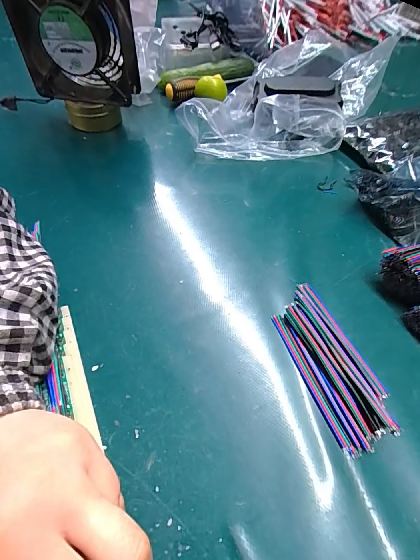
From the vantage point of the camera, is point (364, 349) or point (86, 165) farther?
point (86, 165)

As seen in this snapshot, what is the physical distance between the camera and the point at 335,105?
378 millimetres

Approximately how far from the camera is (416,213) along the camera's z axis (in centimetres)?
27.7

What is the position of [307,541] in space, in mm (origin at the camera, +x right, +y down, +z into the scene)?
(50, 136, 163)

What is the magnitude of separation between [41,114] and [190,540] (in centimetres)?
48.6

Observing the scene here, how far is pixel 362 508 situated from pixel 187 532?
96 millimetres

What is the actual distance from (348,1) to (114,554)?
803 millimetres

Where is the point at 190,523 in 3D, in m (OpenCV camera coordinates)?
(-0.011, 0.130, 0.167)

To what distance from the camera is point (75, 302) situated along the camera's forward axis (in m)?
0.247

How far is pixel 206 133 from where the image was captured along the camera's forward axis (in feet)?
1.250

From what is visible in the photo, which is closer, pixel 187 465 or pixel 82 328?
pixel 187 465

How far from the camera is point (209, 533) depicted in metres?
0.165

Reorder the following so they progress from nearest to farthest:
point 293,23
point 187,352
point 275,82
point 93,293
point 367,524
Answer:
point 367,524 → point 187,352 → point 93,293 → point 275,82 → point 293,23

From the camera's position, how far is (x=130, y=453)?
187 mm

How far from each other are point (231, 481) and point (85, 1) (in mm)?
458

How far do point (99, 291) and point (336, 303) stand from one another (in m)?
0.192

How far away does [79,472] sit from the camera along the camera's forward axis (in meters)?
0.123

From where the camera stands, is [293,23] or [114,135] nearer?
[114,135]

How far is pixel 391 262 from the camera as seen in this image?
0.242m

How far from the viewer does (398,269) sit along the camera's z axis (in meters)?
0.239

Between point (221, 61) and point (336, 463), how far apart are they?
523 mm

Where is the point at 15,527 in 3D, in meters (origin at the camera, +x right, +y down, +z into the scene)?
(-0.062, 0.079, 0.100)

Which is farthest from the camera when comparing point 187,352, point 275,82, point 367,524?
point 275,82
